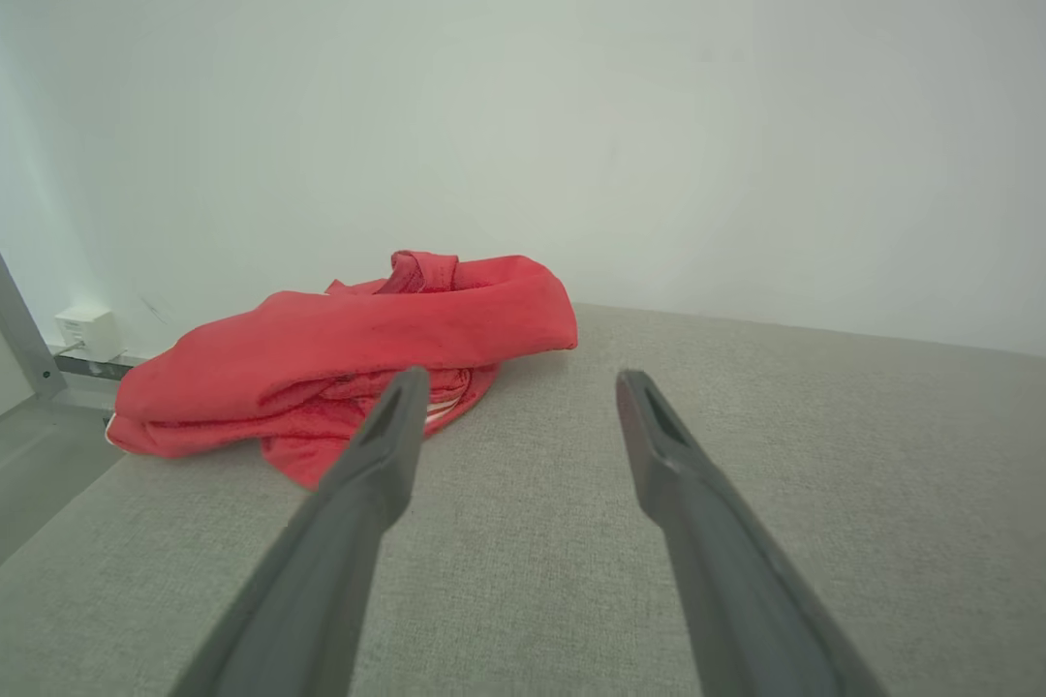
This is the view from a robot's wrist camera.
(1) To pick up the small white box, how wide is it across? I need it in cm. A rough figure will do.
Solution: 10 centimetres
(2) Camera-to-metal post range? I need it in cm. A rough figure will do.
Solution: 69 centimetres
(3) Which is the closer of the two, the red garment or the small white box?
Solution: The red garment
